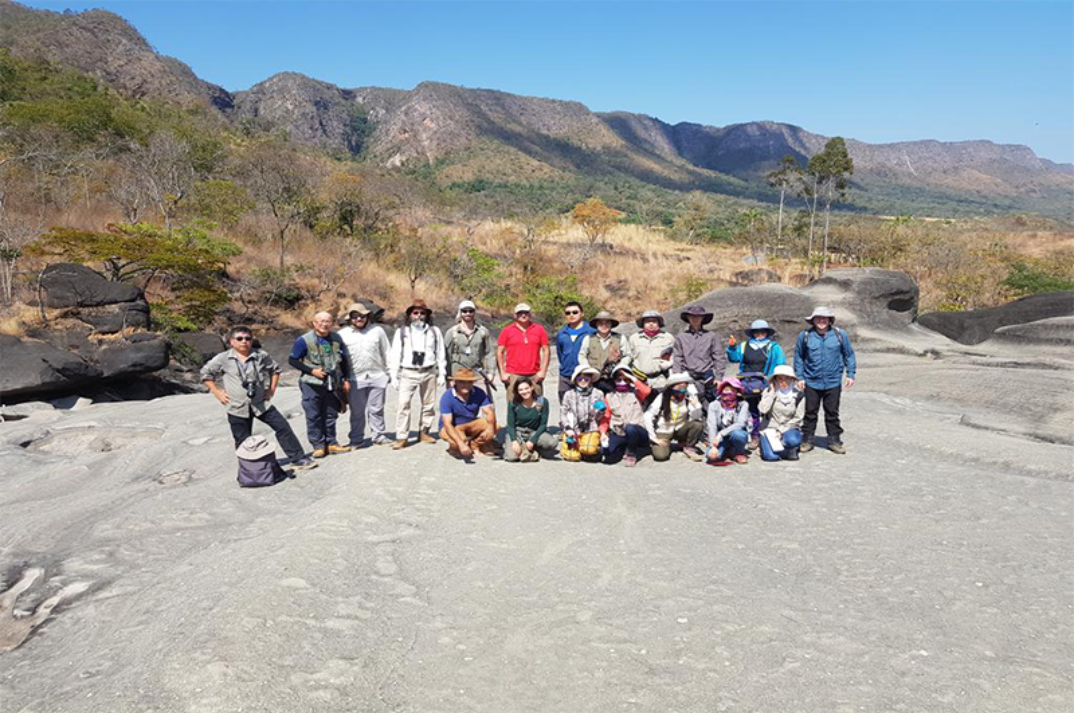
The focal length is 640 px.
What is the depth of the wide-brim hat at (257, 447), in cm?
589.1
